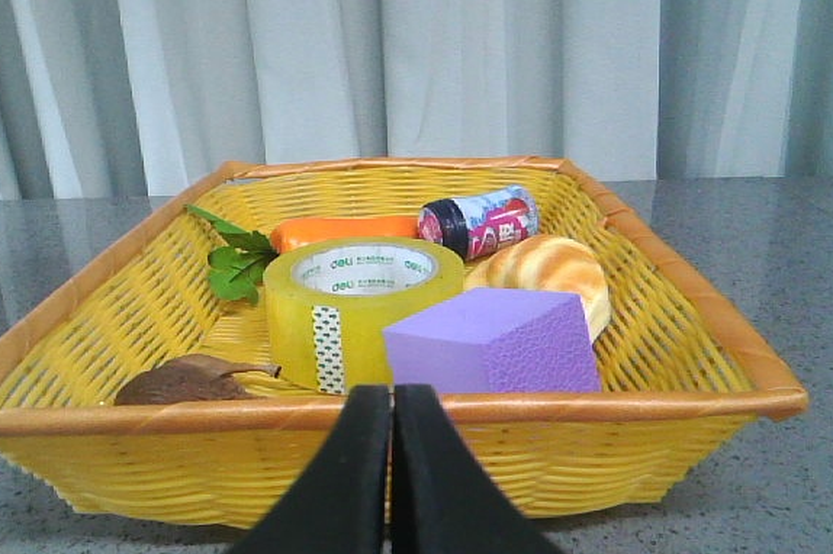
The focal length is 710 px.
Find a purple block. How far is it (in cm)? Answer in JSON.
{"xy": [485, 341], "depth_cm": 25.0}
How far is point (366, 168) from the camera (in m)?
0.576
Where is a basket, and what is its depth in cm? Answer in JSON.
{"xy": [688, 371], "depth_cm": 28.3}
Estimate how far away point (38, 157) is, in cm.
79.2
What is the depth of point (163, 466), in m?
0.233
